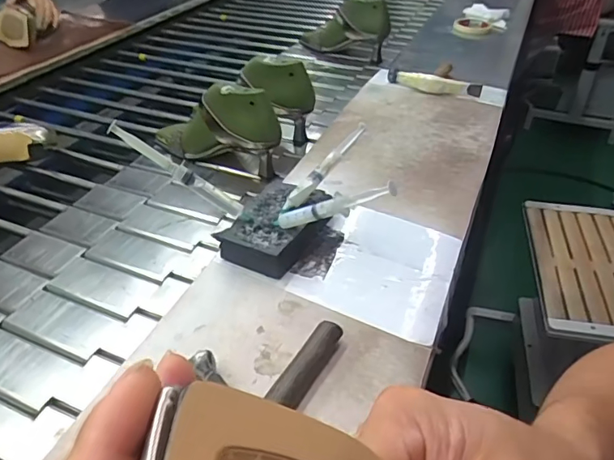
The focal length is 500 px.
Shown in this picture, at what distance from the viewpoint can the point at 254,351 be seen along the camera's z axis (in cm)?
45.6

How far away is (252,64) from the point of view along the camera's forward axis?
2.714 ft

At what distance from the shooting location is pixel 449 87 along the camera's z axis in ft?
2.956

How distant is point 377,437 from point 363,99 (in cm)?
78.4

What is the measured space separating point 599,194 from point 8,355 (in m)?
2.109

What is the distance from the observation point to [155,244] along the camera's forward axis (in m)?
0.661

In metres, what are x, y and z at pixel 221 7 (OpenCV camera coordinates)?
(-0.292, -0.760, 1.696)

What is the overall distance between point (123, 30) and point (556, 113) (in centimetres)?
189.2

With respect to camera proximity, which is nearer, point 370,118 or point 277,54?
point 370,118

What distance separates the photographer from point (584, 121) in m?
2.198

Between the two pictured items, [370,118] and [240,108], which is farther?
[370,118]

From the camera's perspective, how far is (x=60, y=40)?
4.091 feet

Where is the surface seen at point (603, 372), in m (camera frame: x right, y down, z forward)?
(0.193, 0.092, 0.322)

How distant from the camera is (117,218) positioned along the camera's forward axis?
70.8 centimetres

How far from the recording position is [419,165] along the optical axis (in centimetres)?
70.9

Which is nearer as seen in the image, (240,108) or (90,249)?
(90,249)

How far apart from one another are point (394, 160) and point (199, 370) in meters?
0.430

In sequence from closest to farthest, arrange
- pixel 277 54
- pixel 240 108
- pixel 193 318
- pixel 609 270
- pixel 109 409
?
pixel 109 409, pixel 193 318, pixel 240 108, pixel 609 270, pixel 277 54

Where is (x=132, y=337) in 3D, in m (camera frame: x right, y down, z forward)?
(-0.189, 0.116, 0.538)

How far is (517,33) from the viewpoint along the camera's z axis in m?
1.312

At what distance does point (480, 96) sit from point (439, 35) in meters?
0.384

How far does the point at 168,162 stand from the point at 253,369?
0.757ft

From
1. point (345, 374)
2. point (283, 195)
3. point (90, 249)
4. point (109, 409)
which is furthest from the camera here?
point (90, 249)
